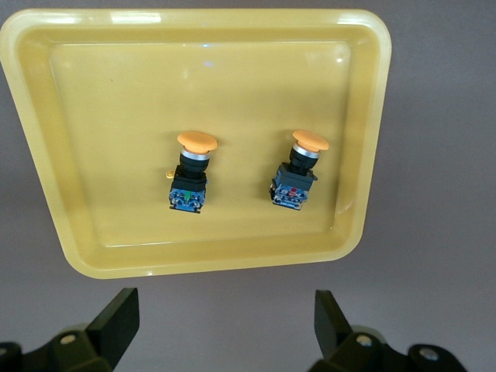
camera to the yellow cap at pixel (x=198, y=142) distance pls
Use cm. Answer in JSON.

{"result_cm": 28.6}

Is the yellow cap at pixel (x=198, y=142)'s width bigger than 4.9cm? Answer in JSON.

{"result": false}

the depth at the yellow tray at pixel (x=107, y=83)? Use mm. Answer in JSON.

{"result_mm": 281}

